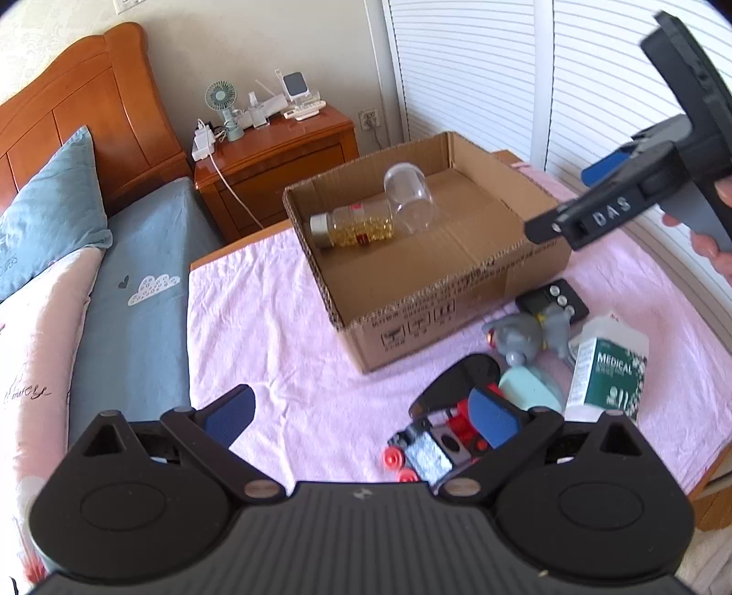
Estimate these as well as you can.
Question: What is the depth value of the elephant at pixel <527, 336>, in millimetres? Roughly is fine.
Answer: 246 millimeters

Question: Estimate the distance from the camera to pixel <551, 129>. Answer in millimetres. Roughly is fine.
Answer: 573 millimeters

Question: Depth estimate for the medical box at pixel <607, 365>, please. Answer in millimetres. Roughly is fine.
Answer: 207 millimeters

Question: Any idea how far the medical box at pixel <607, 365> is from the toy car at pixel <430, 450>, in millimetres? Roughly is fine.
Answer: 149 millimeters

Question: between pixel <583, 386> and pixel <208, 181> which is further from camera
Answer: Pixel <208, 181>

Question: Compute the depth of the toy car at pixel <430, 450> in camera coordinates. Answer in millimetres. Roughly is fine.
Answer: 211 millimeters

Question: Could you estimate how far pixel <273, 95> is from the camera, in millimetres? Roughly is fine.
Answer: 1031 millimeters

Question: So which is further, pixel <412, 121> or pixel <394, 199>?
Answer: Pixel <412, 121>

